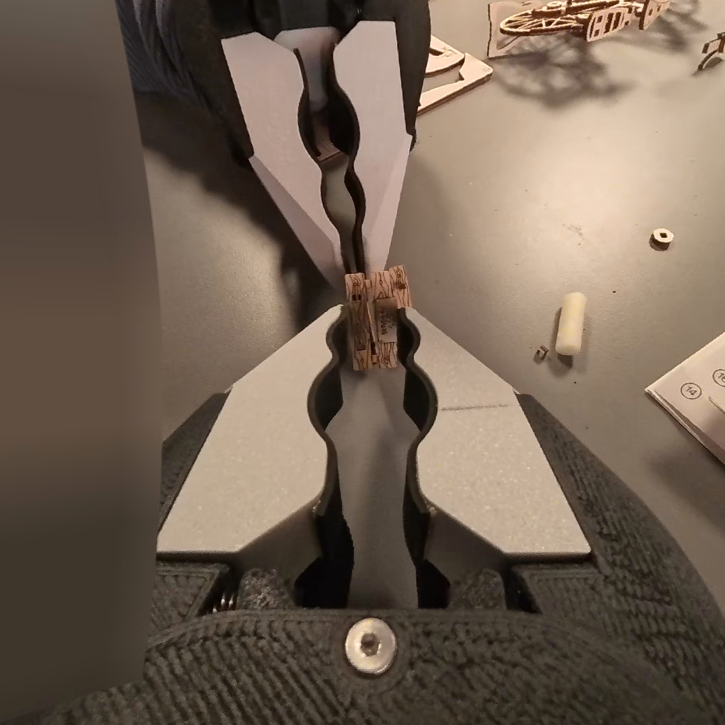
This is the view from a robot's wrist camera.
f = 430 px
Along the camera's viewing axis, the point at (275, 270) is 21.2 cm out.
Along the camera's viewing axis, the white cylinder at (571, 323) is 17.4 cm out.
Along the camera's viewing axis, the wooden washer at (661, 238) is 19.7 cm out.
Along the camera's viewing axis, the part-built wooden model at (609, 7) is 23.3 cm out.
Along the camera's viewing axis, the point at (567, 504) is 7.1 cm out.
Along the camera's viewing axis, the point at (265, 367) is 10.5 cm out.
